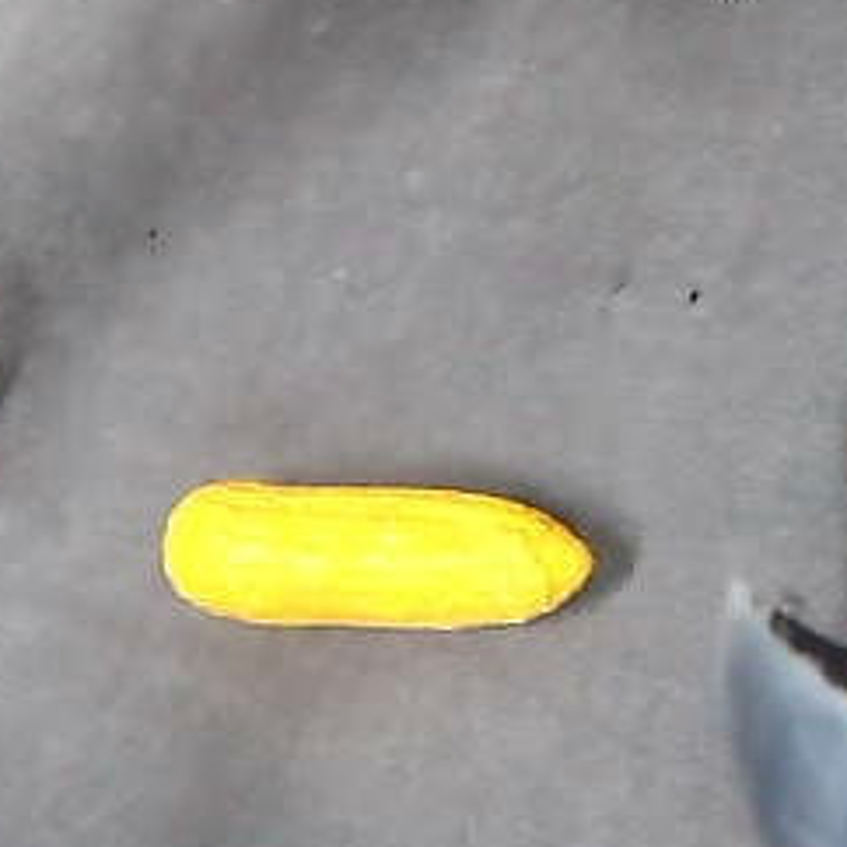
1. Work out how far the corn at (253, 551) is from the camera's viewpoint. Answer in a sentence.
In camera coordinates, the corn at (253, 551) has a depth of 0.472 m.
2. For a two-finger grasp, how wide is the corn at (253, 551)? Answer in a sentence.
The physical width of the corn at (253, 551) comes out to 0.039 m.
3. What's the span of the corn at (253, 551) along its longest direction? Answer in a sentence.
End to end, the corn at (253, 551) spans about 0.131 m.
